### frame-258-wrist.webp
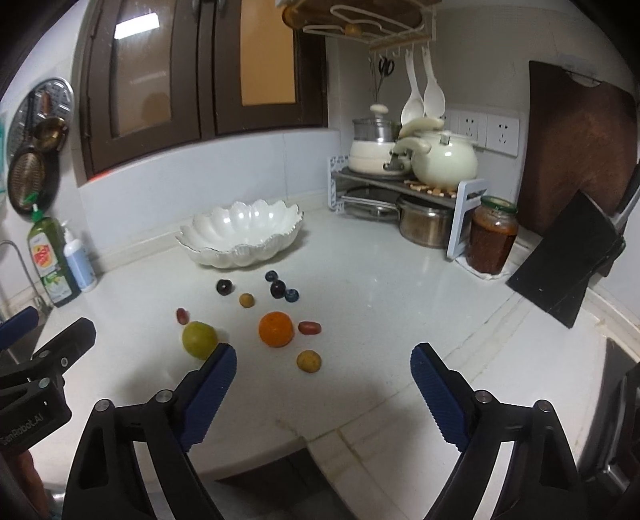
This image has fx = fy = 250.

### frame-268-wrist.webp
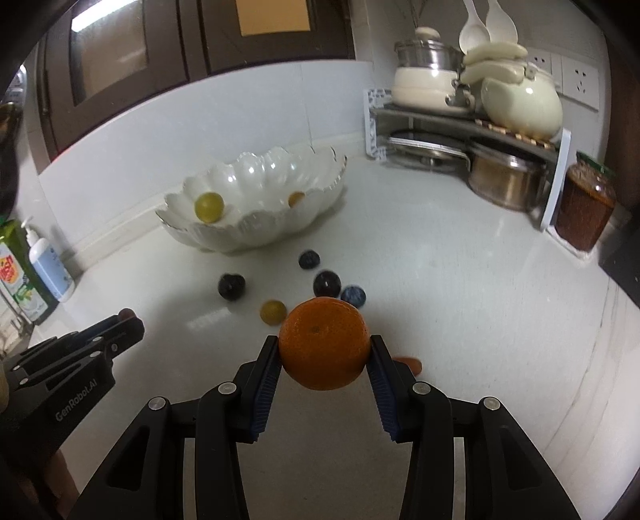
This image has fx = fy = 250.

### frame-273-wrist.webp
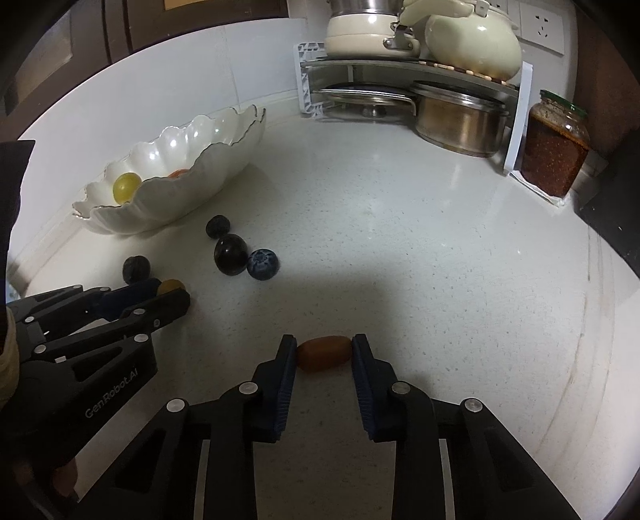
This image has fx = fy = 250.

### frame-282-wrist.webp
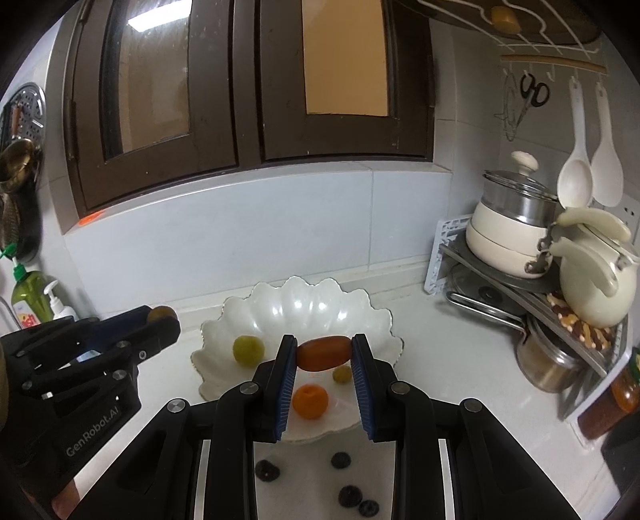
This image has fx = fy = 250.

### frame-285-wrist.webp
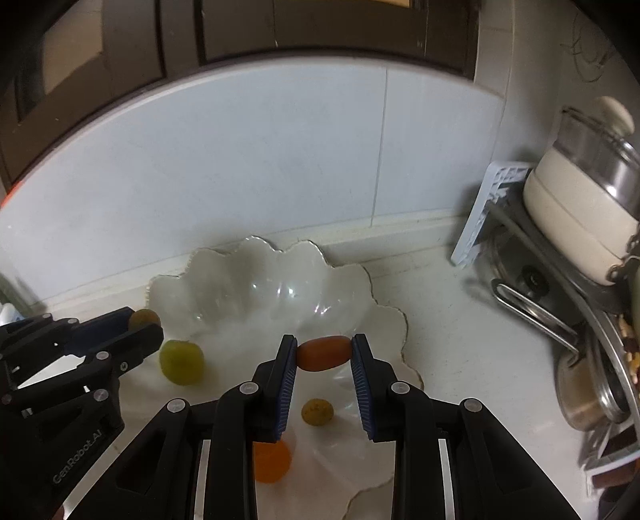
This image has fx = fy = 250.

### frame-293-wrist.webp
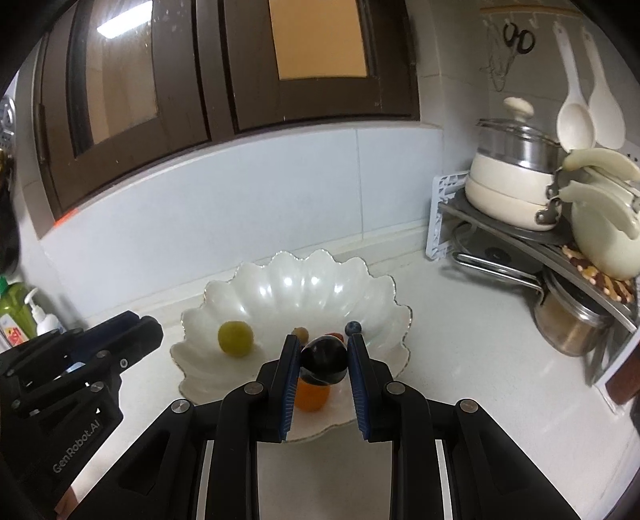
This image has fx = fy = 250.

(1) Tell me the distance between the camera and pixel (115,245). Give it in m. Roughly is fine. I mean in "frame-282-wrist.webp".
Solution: 0.31 m.
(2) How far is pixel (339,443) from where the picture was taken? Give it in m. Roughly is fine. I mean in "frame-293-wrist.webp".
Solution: 0.21 m.
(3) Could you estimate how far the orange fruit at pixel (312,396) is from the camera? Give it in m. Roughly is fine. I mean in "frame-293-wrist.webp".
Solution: 0.23 m.
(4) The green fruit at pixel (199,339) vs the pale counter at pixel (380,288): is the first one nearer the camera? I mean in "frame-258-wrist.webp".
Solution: Yep.
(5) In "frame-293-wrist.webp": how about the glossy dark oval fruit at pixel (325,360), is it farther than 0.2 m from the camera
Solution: Nope.
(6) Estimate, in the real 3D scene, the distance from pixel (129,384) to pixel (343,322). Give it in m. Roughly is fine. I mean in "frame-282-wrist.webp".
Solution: 0.35 m.
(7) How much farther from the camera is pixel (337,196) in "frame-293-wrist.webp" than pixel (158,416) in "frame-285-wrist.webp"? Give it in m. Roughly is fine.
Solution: 0.33 m.
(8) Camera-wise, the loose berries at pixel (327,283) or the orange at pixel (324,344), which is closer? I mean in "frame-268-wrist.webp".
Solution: The orange.
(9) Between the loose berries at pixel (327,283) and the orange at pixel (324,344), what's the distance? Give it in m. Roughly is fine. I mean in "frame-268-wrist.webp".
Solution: 0.12 m.
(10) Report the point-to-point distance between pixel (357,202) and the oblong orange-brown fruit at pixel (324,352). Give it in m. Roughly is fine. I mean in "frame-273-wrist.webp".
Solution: 0.15 m.
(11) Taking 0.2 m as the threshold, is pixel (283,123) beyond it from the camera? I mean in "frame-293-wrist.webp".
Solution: Yep.
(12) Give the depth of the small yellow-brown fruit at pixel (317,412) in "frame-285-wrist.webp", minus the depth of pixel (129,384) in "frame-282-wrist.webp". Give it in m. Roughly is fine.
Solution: 0.12 m.
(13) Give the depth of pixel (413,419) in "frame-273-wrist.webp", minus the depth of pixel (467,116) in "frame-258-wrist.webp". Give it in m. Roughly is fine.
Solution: -0.38 m.
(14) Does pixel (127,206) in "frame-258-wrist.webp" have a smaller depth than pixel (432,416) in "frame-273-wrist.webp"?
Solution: Nope.
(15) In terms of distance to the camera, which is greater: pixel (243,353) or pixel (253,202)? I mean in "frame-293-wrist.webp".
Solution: Pixel (253,202).
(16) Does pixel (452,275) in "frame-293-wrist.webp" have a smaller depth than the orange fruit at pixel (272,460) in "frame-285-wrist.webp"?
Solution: Nope.
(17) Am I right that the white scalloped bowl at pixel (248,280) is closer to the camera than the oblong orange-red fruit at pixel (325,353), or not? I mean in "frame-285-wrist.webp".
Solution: Nope.
